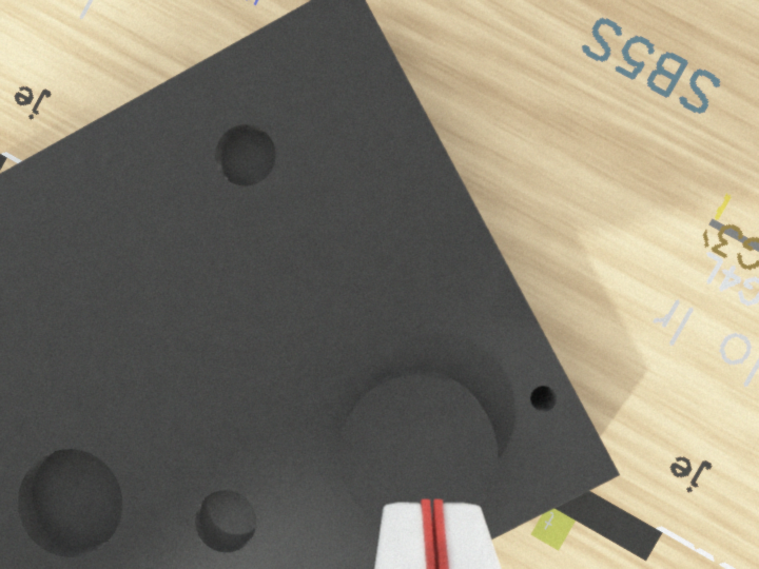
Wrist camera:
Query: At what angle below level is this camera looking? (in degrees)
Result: 87
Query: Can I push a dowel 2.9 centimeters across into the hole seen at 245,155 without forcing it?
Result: No
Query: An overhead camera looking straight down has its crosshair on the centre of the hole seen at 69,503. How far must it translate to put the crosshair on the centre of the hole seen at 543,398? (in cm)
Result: 14.0
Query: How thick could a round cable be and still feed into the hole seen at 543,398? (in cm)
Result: 0.7
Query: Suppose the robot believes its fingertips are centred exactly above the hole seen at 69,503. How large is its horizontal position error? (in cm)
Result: 10.4
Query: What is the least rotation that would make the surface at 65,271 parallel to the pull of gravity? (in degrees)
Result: 90
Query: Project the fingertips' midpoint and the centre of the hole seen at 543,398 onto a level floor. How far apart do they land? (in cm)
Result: 3.7
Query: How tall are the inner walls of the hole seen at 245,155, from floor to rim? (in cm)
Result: 0.5
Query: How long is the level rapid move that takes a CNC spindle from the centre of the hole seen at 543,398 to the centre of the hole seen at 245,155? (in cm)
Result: 11.0
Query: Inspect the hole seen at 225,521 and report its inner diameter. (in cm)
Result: 1.8
